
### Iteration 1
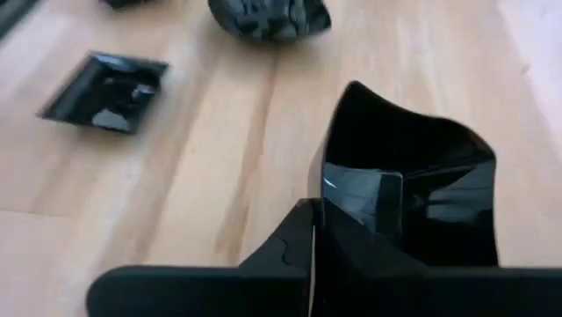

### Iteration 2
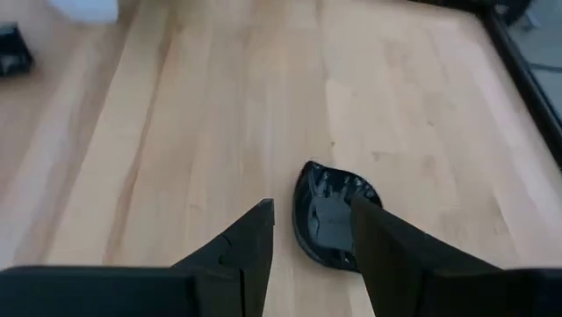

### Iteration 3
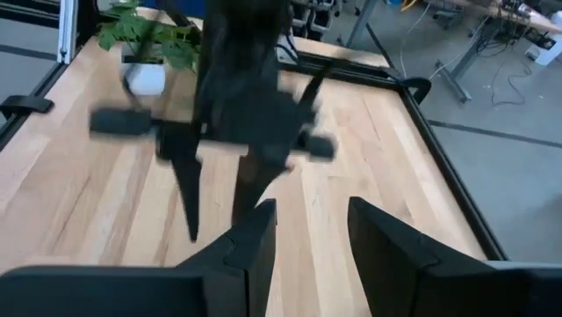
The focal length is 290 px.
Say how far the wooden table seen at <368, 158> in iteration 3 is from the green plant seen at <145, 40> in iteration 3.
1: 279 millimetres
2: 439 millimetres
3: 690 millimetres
2
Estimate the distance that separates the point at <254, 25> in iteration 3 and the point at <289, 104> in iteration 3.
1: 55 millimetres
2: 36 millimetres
1
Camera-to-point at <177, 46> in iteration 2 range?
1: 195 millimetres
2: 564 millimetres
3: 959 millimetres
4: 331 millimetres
4
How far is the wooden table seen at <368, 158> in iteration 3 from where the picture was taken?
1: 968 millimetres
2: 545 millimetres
2
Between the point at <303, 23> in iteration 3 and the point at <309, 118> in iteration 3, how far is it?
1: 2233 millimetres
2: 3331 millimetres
1
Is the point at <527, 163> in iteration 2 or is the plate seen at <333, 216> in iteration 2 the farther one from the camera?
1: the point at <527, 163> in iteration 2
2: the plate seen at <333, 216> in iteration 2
1
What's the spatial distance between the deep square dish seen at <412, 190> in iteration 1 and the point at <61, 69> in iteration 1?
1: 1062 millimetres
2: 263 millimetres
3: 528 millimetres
2
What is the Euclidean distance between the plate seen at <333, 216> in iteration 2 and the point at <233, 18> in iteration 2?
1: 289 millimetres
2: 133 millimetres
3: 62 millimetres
1
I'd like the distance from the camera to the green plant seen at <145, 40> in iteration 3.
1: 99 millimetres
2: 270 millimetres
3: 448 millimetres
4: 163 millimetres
3
